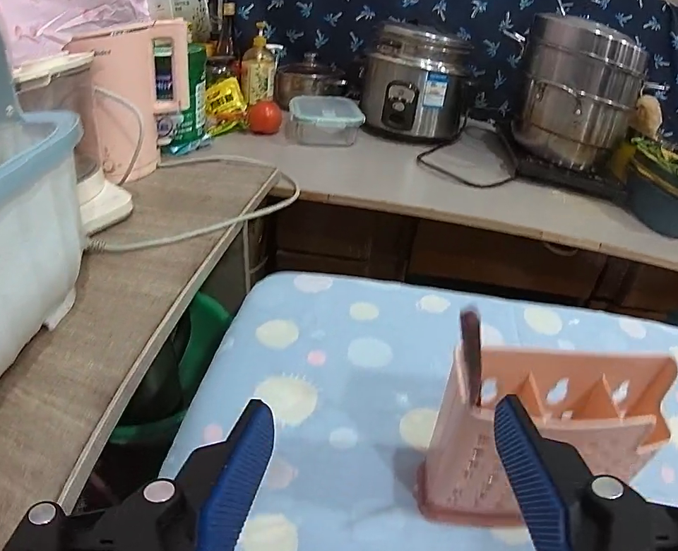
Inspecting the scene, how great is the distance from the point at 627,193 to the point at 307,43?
94.0 cm

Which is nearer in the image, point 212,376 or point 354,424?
point 354,424

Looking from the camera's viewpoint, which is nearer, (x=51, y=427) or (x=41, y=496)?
(x=41, y=496)

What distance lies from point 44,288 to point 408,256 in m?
0.69

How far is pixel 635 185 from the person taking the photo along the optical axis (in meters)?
0.76

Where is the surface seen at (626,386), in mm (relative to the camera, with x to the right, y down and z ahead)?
(228, 89, 285)

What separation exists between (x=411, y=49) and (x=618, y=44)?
0.44 m

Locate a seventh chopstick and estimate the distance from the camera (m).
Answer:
[471,357], 0.192 m

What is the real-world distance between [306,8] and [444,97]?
519 mm

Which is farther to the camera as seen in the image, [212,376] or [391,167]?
[391,167]

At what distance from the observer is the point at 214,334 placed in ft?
2.43

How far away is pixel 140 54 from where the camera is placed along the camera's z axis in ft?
1.78

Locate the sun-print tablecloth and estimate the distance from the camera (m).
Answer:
(310, 368), 0.443 m

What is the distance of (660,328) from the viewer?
520 millimetres

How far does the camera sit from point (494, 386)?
0.956 ft

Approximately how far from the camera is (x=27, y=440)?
258 mm

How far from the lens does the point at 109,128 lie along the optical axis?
561 mm

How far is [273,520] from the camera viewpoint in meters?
0.30

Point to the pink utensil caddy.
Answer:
(599, 445)

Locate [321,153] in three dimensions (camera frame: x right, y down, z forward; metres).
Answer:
(-0.037, -0.243, 0.846)
